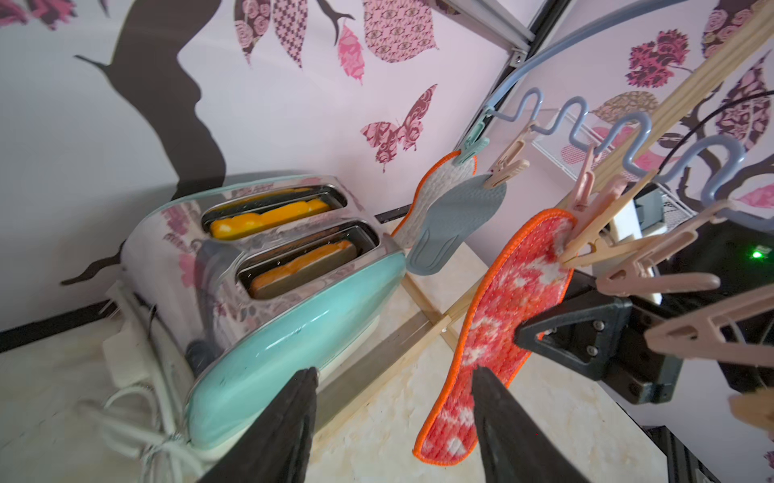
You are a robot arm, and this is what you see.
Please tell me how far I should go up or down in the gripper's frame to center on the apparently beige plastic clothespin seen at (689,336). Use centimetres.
The TCP, moving up or down in the gripper frame to center on the apparently beige plastic clothespin seen at (689,336), needs to go 3.9 cm down.
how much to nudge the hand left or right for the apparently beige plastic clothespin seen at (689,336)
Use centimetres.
To be in line with the apparently beige plastic clothespin seen at (689,336), the fingertips should slide 18.1 cm to the right.
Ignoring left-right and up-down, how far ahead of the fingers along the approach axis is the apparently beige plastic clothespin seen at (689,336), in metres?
Along the tool axis, the apparently beige plastic clothespin seen at (689,336) sits beyond the tool tip by 0.056 m.
